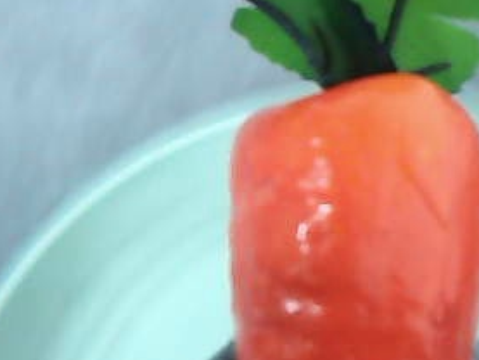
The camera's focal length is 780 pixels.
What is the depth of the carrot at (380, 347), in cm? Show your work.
Physical size ≈ 3.1 cm
Edge pixels: (237, 347), (471, 347)
Size in pixels = 471 - 237 = 234 px
Depth = focal length × physical size / size in pixels = 780 × 3.1 / 234 = 10.3 cm
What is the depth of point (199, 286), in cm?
22.6
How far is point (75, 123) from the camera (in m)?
0.259
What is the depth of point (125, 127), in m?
0.258
